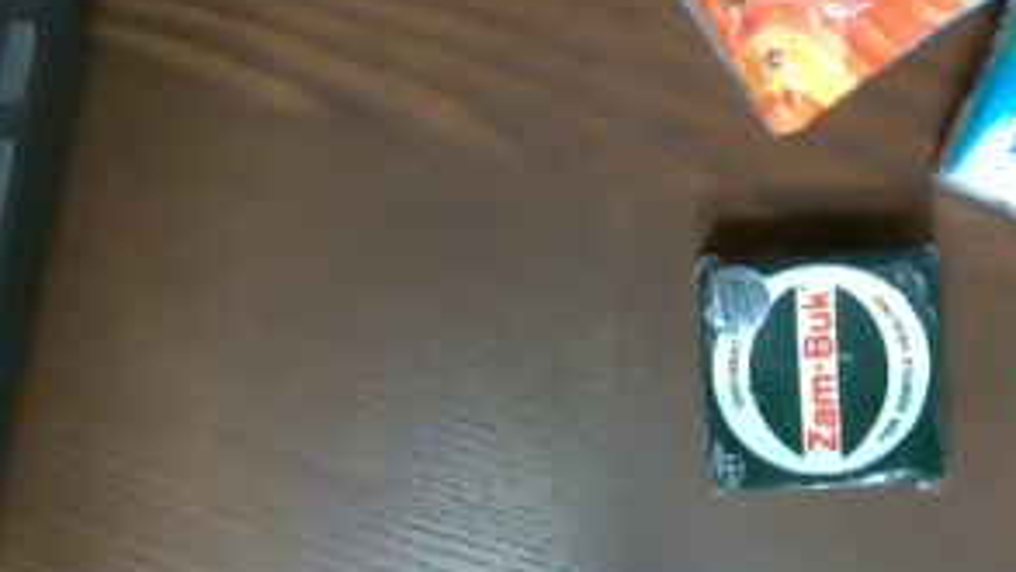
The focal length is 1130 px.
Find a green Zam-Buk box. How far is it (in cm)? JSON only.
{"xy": [823, 327], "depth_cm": 29.3}
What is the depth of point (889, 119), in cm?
30.6
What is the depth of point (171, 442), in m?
0.356
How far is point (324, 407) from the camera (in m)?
0.346
